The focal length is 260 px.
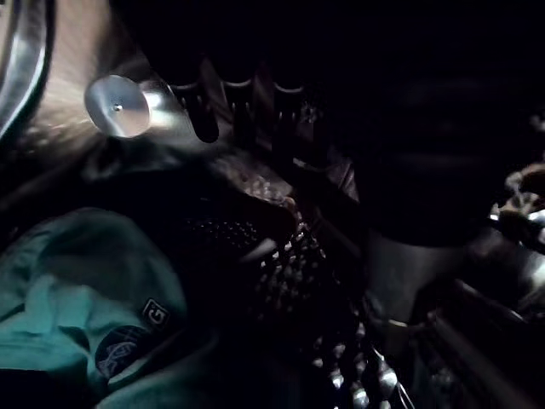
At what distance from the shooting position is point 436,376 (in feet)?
0.236

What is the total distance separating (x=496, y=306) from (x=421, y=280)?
0.017 m

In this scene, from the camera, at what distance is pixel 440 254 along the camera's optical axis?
6.9cm

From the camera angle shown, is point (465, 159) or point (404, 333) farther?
point (404, 333)

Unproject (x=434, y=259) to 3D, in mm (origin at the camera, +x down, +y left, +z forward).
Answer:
(13, -43, 71)

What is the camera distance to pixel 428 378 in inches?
2.95

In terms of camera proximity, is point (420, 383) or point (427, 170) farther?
point (420, 383)

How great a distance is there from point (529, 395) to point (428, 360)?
0.079ft

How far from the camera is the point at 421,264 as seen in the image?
0.073m

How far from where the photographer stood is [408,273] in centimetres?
7.6

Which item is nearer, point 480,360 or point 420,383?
point 480,360

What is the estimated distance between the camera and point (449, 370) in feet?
0.221

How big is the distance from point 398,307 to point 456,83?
0.210 ft

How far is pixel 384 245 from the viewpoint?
2.96 inches

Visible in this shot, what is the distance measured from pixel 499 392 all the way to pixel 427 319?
23 millimetres

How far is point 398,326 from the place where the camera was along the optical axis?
82mm

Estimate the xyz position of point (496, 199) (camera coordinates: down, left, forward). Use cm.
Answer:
(-0.3, -5.0, 5.9)

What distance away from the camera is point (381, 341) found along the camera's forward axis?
85 mm

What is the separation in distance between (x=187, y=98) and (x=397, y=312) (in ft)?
0.452

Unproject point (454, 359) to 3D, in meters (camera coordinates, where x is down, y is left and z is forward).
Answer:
(0.037, -0.044, 0.065)
